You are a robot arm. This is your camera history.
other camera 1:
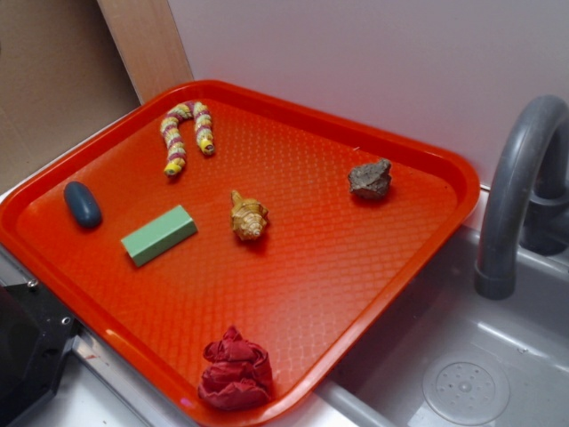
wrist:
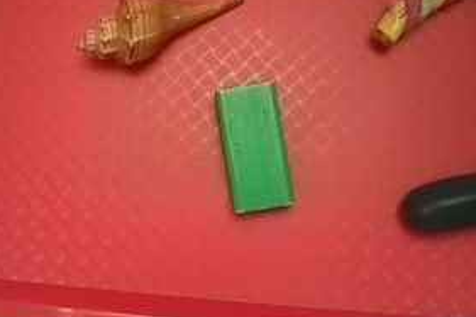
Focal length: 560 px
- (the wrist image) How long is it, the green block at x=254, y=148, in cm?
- about 6.2 cm
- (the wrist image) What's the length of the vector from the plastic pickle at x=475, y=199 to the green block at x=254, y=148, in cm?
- about 10.9 cm
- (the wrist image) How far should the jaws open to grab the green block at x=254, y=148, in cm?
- about 3.0 cm
